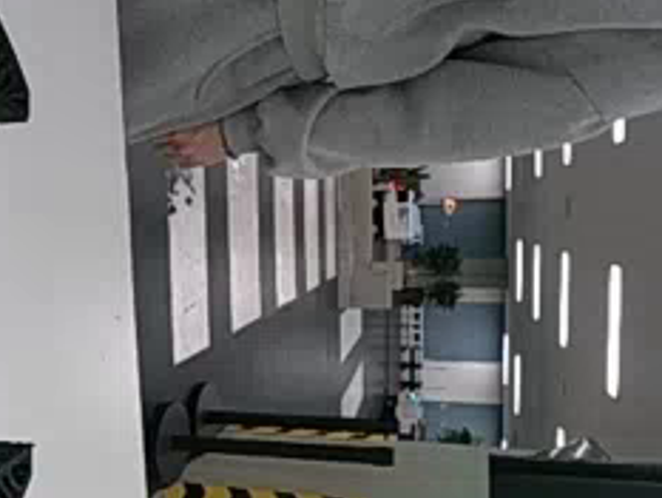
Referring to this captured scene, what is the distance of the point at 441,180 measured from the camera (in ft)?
36.273

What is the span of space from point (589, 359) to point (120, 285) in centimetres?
721.0

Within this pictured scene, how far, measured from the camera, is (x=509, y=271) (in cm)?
1105.8

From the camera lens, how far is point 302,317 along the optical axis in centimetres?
485.0

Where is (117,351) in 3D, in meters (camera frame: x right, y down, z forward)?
(-0.203, 0.097, 0.565)

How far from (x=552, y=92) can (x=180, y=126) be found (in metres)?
0.410

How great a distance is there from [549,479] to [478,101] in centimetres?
113.1

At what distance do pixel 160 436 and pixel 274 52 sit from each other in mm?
1915

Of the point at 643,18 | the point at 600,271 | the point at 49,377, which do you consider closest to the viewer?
the point at 49,377

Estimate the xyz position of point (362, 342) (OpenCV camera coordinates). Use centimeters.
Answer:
(40.7, 129.9, 857.3)

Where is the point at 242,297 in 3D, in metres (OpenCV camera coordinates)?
(-0.490, 0.267, 3.363)

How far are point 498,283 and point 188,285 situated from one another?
9142mm

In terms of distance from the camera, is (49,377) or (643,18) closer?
(49,377)

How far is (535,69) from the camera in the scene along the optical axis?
649mm

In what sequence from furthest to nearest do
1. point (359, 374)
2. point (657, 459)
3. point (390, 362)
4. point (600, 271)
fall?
1. point (390, 362)
2. point (359, 374)
3. point (600, 271)
4. point (657, 459)

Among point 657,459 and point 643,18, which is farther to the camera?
point 657,459

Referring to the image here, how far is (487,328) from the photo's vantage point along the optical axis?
11.111m

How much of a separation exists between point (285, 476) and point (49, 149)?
2.290m

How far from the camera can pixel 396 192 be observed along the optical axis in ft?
28.622

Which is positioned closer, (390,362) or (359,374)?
(359,374)

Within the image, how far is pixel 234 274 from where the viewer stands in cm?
321.9

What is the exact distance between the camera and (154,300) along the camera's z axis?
2.291m

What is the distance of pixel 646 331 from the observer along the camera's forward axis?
5.265m
